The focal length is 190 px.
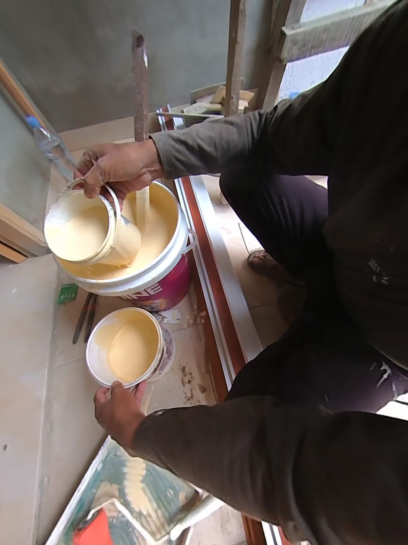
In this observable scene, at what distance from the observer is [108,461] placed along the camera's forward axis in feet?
1.59

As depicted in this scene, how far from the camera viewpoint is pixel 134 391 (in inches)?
16.45

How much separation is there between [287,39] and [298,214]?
0.42 m

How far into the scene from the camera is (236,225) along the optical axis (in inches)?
31.53

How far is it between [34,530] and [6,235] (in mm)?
831

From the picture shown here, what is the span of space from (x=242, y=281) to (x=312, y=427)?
0.53 m

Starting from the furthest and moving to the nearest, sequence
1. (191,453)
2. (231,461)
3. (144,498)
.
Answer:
(144,498)
(191,453)
(231,461)

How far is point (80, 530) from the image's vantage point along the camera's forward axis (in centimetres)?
39.7

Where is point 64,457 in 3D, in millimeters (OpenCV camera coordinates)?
(-377, 498, 512)

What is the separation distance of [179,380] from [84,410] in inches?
11.78

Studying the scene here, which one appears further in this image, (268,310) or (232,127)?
(268,310)

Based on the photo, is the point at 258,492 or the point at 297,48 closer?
the point at 258,492

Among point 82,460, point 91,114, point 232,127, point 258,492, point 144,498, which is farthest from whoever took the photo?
point 91,114

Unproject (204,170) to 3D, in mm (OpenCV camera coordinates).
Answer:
(2, -194, 352)

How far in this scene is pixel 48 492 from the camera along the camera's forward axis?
18.94 inches

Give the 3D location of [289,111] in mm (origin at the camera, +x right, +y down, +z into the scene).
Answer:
(129, -242, 276)

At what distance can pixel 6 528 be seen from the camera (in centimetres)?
45.9

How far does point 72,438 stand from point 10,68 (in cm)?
138.8

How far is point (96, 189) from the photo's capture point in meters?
0.29

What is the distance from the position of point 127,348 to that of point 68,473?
33.6 cm

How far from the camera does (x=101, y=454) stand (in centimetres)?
47.2

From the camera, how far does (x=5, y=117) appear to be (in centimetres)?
68.6

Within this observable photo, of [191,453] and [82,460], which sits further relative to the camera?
[82,460]
